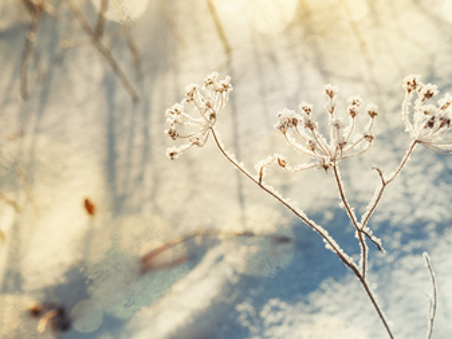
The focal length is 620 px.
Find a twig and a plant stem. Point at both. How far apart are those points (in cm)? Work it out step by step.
Twig: pixel (192, 236), depth ~ 44.1 cm
Plant stem: pixel (354, 223), depth ~ 29.5 cm
Gap across the image ~ 9.8 cm
Depth gap = 44.1 - 29.5 = 14.6 cm
Total distance = sqrt(gap across the image**2 + depth gap**2) = sqrt(9.8**2 + 14.6**2) = 17.6 cm
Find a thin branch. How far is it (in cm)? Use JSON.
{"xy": [287, 205], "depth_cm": 29.2}
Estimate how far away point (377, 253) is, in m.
0.403
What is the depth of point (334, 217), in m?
0.427
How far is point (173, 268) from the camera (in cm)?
42.9
